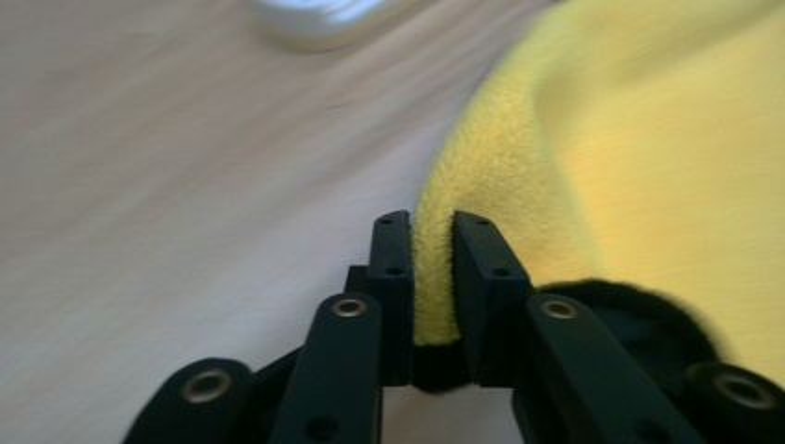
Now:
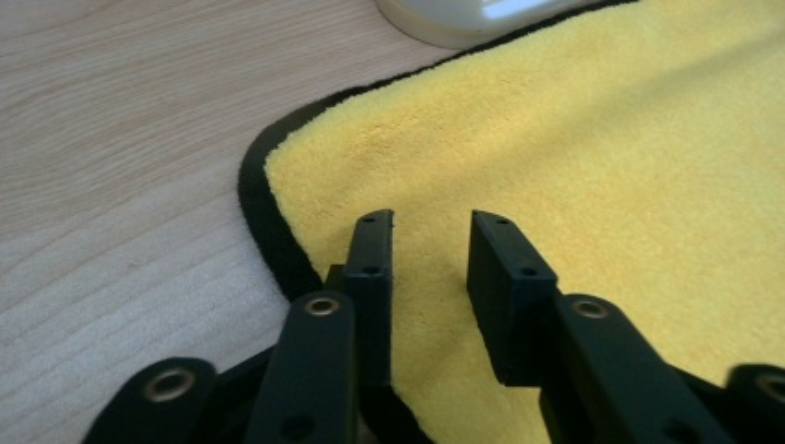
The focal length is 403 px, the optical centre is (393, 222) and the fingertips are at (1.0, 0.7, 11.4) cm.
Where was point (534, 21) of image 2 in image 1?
[379, 15]
